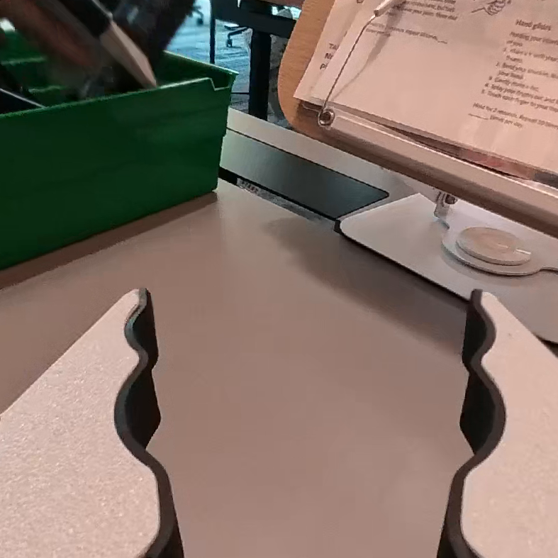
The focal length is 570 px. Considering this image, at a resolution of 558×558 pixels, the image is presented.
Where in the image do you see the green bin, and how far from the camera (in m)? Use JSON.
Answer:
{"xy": [42, 191], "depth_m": 0.392}

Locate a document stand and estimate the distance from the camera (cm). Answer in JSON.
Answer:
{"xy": [551, 14], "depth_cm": 33.5}

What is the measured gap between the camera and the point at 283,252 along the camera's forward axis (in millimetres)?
455

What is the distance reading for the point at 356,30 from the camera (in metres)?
0.407

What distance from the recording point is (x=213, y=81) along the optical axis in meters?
0.474

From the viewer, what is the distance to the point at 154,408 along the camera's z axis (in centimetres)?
11.4

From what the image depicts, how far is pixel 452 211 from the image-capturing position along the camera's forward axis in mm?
535

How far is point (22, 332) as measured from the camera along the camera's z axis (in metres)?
0.342

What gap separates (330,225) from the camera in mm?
509

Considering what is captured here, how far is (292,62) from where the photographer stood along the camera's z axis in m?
0.443
